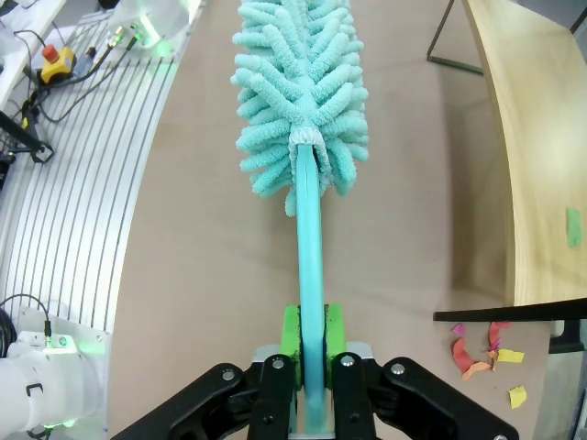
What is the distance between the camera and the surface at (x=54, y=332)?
19.1 inches
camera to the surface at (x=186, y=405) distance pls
3.2 inches
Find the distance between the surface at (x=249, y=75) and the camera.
5.1 inches
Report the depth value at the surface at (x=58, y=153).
23.3 inches
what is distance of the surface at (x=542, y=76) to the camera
10.4 inches
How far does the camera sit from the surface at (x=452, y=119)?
17.0 inches
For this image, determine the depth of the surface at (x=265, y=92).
4.9 inches
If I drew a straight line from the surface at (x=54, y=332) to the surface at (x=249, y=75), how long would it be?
24.2 inches
